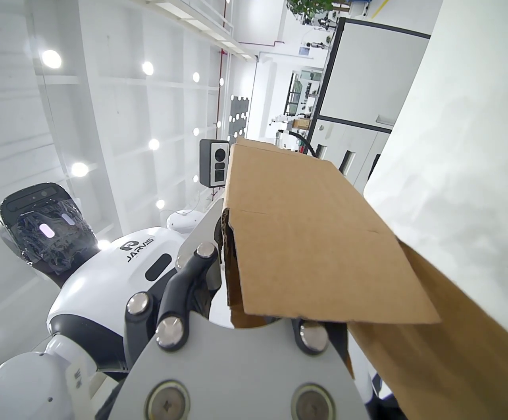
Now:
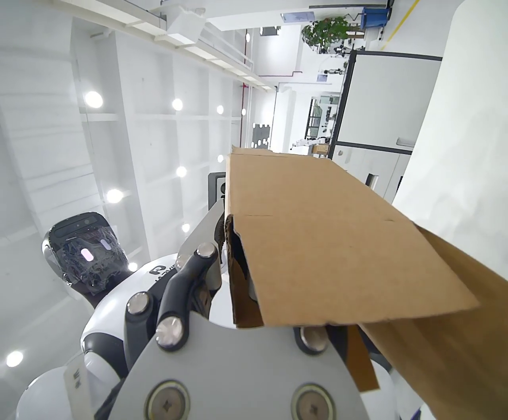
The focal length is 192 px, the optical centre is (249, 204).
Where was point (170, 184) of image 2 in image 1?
[141, 158]
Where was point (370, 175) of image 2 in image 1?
[348, 152]
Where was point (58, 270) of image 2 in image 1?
[15, 248]
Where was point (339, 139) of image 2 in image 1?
[321, 113]
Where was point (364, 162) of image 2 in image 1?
[344, 138]
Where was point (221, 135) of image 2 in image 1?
[197, 106]
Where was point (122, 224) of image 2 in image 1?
[89, 200]
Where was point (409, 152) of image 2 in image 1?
[388, 130]
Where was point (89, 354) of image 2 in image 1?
[57, 337]
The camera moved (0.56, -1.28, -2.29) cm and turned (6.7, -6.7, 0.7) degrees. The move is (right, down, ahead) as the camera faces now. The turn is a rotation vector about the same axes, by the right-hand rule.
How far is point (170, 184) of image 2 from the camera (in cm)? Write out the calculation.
In image 1: (141, 158)
Lens distortion: small
Corrected for the turn = (141, 158) rotated by (-6.7, 6.7, -0.7) degrees = (170, 184)
Shift in x = 170 - 170 = 0 px, too small to triangulate
Depth by eye ≈ 453.7 cm
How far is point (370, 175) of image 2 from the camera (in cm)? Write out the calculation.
In image 1: (348, 152)
Lens distortion: small
Corrected for the turn = (348, 152) rotated by (-6.7, 6.7, -0.7) degrees = (375, 171)
Shift in x = 375 - 370 = 5 px, too small to triangulate
Depth by eye ≈ 91.1 cm
